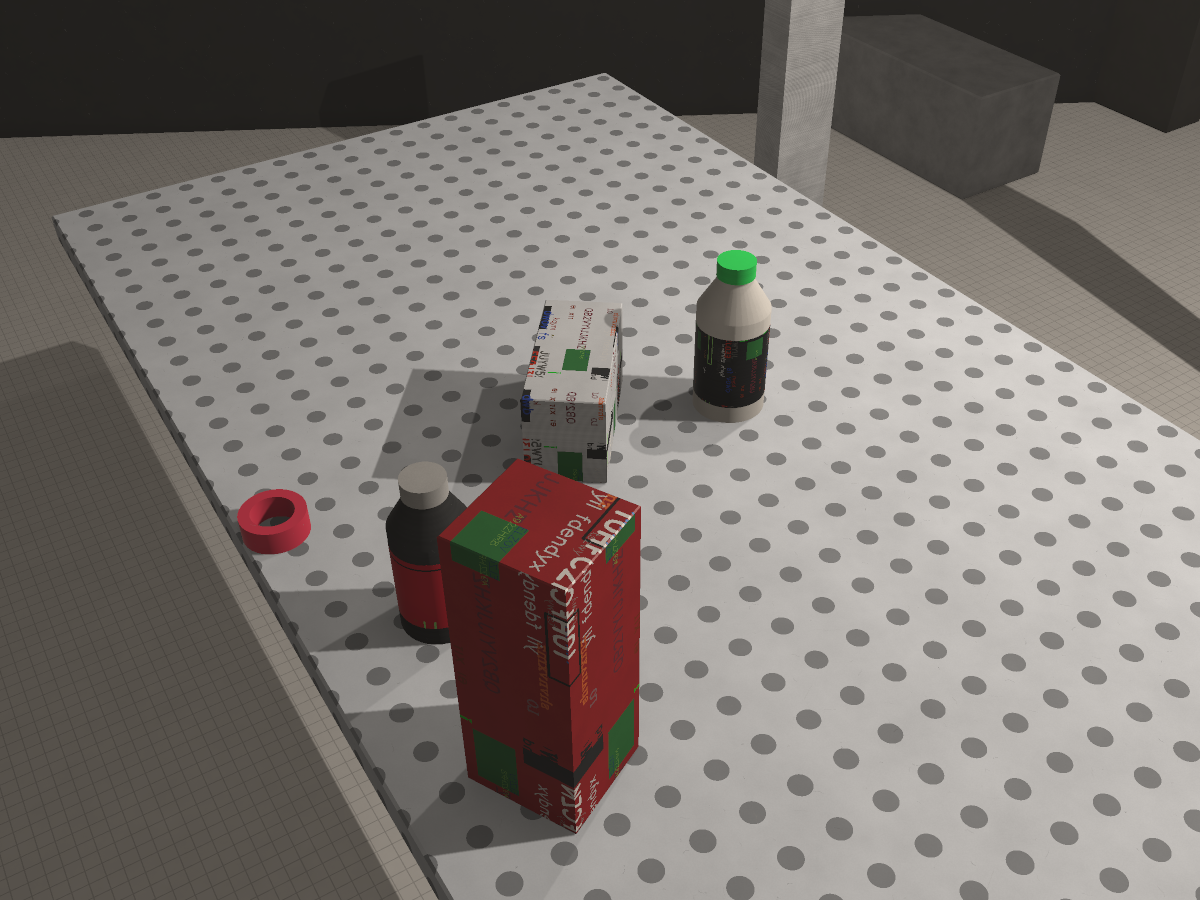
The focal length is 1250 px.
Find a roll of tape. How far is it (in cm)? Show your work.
Location: (279, 533)
Edge pixels: (240, 530), (308, 513)
Span in pixels = √((308 − 240)² + (530 − 513)²) = 70 px
Real span ≈ 4.8 cm
Distance = focal length × real span ÷ span in pixels = 1250 × 4.8 ÷ 70 = 85.7 cm
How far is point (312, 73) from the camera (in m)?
3.12
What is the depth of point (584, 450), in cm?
92.2
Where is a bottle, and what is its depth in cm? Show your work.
Location: (731, 342)
Edge pixels: (728, 422), (736, 250)
Span in pixels = √((736 − 728)² + (422 − 250)²) = 172 px
Real span ≈ 13.9 cm
Distance = focal length × real span ÷ span in pixels = 1250 × 13.9 ÷ 172 = 101.0 cm
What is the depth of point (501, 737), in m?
0.69
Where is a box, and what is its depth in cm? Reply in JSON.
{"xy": [545, 638], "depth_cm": 61.1}
